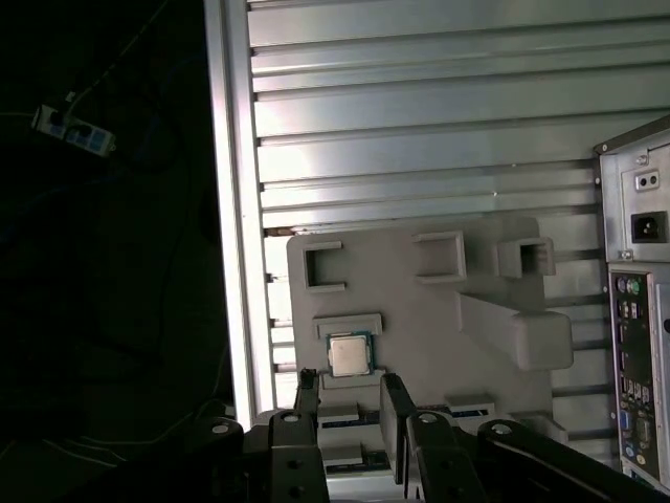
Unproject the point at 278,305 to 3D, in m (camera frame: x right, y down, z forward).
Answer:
(-0.047, 0.040, 0.366)

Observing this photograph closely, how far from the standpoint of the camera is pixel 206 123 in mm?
1216

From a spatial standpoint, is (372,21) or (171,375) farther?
(171,375)

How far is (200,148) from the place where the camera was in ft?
3.991

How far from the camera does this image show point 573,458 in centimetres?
9.5

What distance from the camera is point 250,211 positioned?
0.365 meters

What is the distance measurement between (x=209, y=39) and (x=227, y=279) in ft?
0.696

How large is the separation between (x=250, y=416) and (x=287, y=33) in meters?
0.340

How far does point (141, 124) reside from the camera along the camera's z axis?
1218 mm

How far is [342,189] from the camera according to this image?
364 mm

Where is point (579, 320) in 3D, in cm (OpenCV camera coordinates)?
(21.6, 5.3, 36.0)

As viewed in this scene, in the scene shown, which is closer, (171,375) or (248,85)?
(248,85)

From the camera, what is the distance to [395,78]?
1.186ft

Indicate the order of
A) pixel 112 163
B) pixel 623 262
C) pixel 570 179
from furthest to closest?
1. pixel 112 163
2. pixel 570 179
3. pixel 623 262

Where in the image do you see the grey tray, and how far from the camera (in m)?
(419,326), 0.357 m

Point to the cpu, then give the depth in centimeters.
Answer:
[351,355], 34.6 centimeters

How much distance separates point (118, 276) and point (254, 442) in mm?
1276

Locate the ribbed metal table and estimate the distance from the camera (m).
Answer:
(419,116), 0.362 m

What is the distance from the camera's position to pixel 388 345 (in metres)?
0.358

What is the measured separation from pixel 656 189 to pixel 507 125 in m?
0.123

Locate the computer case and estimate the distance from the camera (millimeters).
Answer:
(633, 315), 323 millimeters
